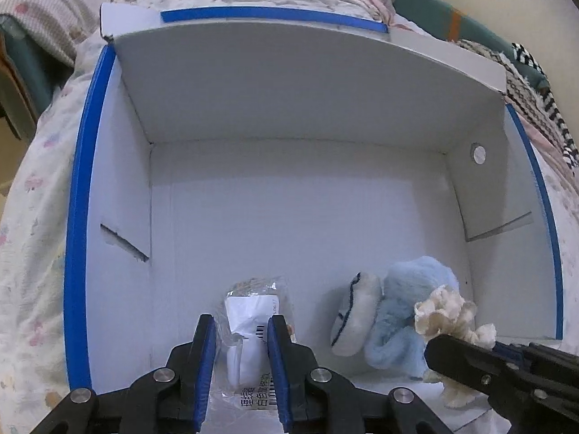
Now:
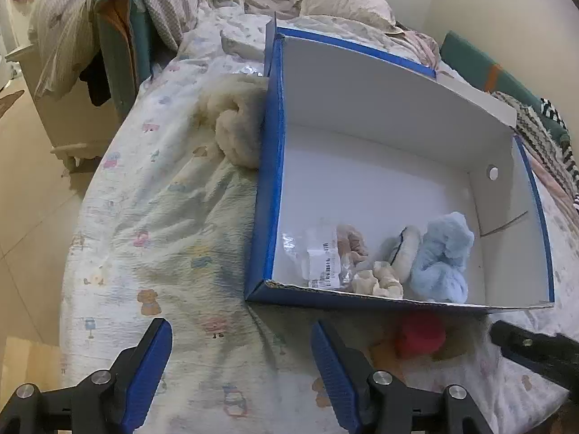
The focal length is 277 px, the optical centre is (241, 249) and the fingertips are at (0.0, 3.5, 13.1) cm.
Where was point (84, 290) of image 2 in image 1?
[3, 395]
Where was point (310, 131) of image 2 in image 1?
[222, 146]
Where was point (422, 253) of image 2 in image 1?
[381, 321]
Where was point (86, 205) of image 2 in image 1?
out of view
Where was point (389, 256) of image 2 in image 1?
[332, 329]
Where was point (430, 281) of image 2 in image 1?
[391, 357]
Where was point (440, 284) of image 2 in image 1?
[405, 359]
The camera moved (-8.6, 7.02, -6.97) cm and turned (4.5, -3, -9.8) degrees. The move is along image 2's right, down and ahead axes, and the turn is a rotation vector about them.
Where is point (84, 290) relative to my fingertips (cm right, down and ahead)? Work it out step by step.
In image 1: (3, 395)
Lens distortion: too large to triangulate
Estimated depth ≈ 22.7 cm
Right of the camera ≈ -14.7 cm
Down from the camera ≈ 3.8 cm
Offset = (right, down, depth) - fingertips = (-14.7, 3.8, 22.7) - (0.0, 3.5, 13.1) = (-14.7, 0.3, 9.6) cm
Is that point where the fingertips would close? no
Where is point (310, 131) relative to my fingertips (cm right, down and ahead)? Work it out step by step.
In image 1: (222, 146)
Lens distortion: too large to triangulate
Estimated depth ≈ 31.2 cm
Right of the camera ≈ 8.5 cm
Down from the camera ≈ -14.6 cm
Offset = (right, down, depth) - fingertips = (8.5, -14.6, 31.2) - (0.0, 3.5, 13.1) = (8.5, -18.1, 18.1) cm
Is that point where the fingertips would close? no
